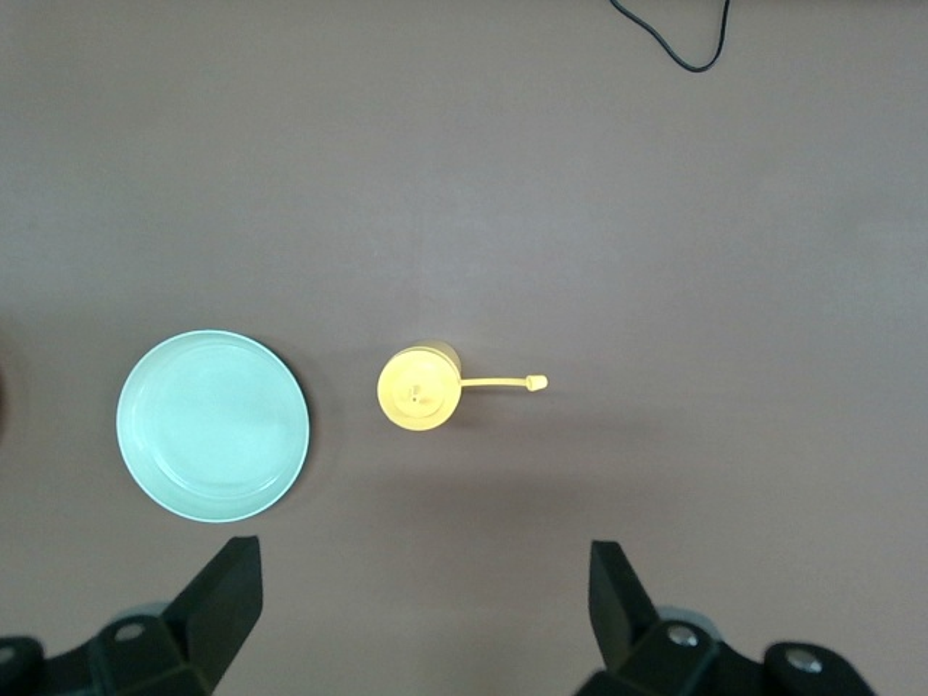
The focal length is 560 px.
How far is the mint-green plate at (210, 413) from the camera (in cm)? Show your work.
Physical size ≈ 19.8 cm
Opposite edges: (143, 357), (281, 495)
Size in the image = √((281 - 143)² + (495 - 357)²) = 195 px
Depth = focal length × physical size / size in the image = 560 × 19.8 / 195 = 56.9 cm
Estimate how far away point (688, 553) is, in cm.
59.2
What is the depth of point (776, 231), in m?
0.569
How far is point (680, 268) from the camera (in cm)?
57.3
